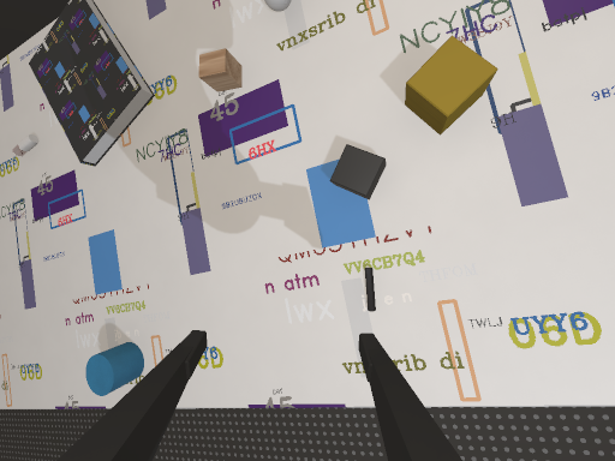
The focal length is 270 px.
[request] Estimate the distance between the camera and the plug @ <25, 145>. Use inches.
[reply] 14.2in
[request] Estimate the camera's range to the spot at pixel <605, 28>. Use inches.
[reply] 6.8in
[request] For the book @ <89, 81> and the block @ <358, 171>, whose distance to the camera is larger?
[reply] The book
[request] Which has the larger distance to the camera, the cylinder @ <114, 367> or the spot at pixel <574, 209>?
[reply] The cylinder @ <114, 367>
